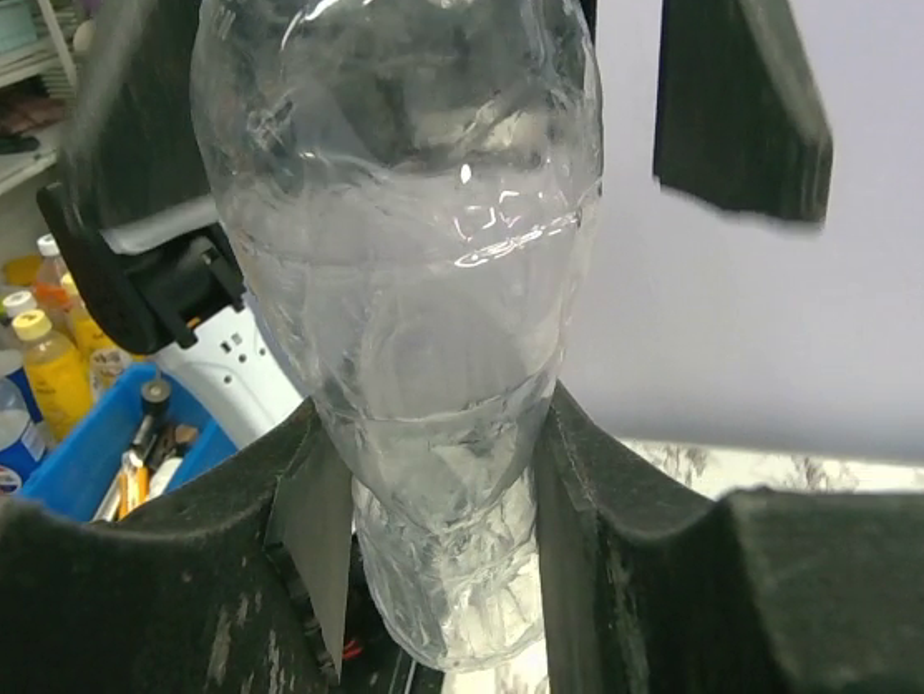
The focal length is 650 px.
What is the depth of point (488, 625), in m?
0.144
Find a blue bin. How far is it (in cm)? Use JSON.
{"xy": [70, 485], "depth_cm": 65.2}
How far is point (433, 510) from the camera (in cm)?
11.6
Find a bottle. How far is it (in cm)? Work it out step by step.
Location: (55, 369)
Endpoints: (31, 311), (77, 422)
Apparent size = sqrt((77 - 31)^2 + (422 - 311)^2) = 120 px
Actual size: about 12.7 cm
Distance = focal length * actual size / apparent size = 650 * 12.7 / 120 = 68.8 cm
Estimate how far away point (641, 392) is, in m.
0.760
